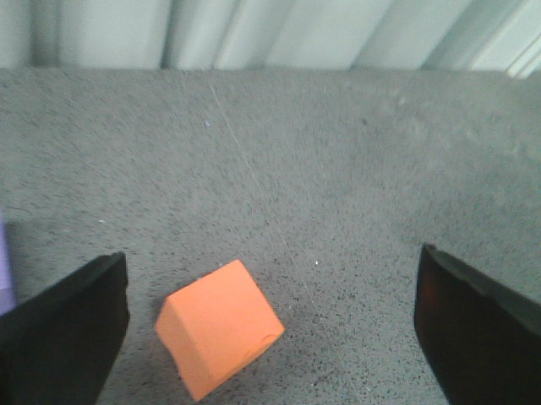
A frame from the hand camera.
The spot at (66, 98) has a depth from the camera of 41.5 centimeters.
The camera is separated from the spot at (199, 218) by 38.6 centimeters.
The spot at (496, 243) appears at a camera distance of 51.3 centimeters.
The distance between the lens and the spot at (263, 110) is 50.6 centimeters.
